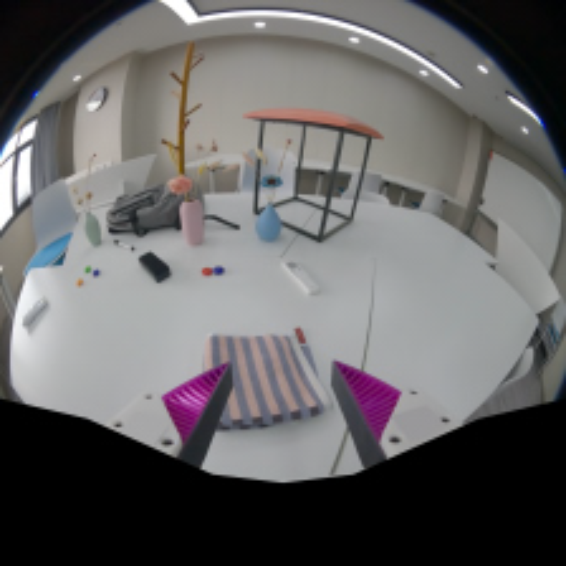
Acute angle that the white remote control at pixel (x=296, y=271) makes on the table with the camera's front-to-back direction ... 35 degrees
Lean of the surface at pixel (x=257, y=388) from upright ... 84 degrees
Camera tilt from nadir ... 51 degrees
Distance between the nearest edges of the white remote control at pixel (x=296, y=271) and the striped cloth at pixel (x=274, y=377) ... 0.150 m
